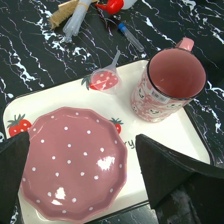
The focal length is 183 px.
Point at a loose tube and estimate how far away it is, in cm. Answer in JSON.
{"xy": [131, 37], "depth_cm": 42.5}
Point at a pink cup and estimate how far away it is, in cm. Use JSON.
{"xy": [171, 86], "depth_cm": 32.2}
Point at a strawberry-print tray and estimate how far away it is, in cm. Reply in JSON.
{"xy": [178, 135], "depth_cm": 34.6}
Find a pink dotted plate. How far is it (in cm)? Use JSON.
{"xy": [76, 163], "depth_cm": 32.7}
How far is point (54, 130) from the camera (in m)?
0.346
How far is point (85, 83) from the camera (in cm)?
38.6
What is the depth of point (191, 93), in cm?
26.0
